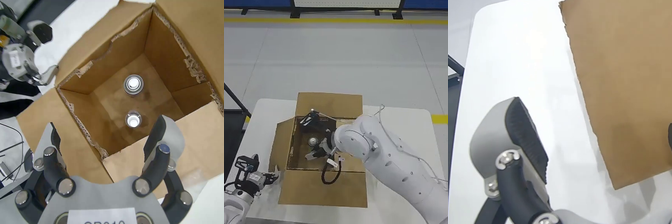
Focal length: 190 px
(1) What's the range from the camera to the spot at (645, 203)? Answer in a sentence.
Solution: The range from the camera to the spot at (645, 203) is 0.203 m.
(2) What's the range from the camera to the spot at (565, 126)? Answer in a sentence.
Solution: The range from the camera to the spot at (565, 126) is 0.275 m.
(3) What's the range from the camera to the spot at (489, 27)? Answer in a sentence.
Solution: The range from the camera to the spot at (489, 27) is 0.415 m.
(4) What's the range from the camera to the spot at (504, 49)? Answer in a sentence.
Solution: The range from the camera to the spot at (504, 49) is 0.375 m.
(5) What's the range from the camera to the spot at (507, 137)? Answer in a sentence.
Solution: The range from the camera to the spot at (507, 137) is 0.092 m.
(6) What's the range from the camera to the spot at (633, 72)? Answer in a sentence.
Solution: The range from the camera to the spot at (633, 72) is 0.144 m.
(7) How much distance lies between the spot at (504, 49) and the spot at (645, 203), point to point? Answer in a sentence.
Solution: The direct distance between the spot at (504, 49) and the spot at (645, 203) works out to 0.343 m.
